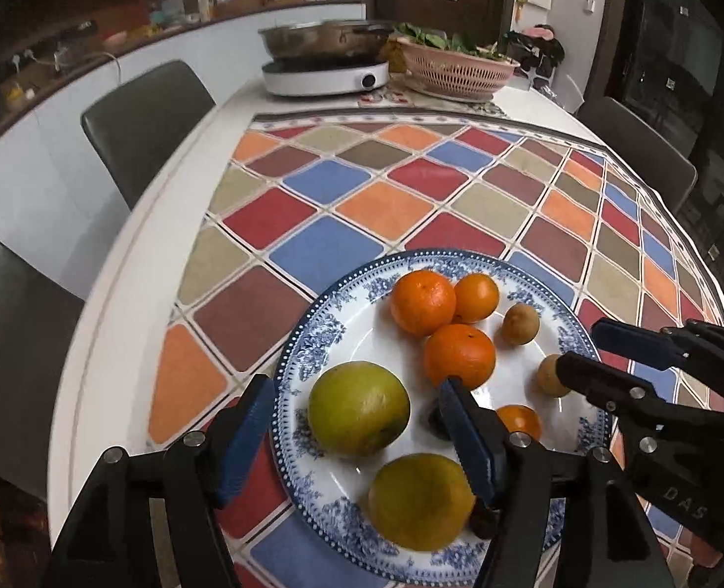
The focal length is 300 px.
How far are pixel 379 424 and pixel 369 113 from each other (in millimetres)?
445

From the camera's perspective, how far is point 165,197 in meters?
0.29

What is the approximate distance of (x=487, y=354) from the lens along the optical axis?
0.493ft

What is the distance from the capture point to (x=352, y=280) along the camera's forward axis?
201mm

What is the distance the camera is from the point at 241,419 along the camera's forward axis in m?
0.08

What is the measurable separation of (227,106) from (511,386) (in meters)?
0.64

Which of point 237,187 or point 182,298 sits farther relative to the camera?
point 237,187

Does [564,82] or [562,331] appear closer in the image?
[562,331]

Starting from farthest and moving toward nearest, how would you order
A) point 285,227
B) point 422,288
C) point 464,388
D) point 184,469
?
1. point 285,227
2. point 422,288
3. point 464,388
4. point 184,469

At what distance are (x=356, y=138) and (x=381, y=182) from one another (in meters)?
0.11

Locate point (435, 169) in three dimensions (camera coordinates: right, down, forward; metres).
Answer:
(0.082, -0.138, 0.311)

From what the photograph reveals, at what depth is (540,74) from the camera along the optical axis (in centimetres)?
126.5

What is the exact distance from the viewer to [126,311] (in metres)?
0.20

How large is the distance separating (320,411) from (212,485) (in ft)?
0.23

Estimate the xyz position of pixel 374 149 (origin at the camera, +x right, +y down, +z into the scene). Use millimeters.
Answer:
(16, -175, 337)

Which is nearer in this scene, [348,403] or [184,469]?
[184,469]

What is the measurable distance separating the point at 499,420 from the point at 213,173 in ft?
1.22

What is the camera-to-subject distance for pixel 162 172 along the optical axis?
0.34m

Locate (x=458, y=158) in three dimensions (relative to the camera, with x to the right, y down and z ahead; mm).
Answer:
(117, -165, 330)

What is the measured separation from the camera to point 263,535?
0.12 meters

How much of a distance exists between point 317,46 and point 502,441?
22.23 inches

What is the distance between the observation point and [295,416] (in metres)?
0.15

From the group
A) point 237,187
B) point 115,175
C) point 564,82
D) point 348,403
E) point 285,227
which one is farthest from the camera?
point 564,82
